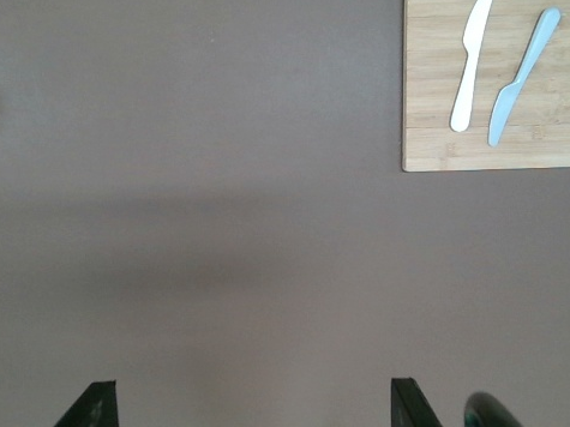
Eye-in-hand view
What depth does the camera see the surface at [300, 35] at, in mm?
About 579 millimeters
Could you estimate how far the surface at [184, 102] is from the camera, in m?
About 0.594 meters
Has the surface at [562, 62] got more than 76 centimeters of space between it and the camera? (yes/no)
No
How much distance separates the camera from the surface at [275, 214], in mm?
About 620 millimeters
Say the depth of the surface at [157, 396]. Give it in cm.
About 66.9 centimeters
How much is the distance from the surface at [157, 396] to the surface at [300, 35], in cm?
About 53.6 centimeters
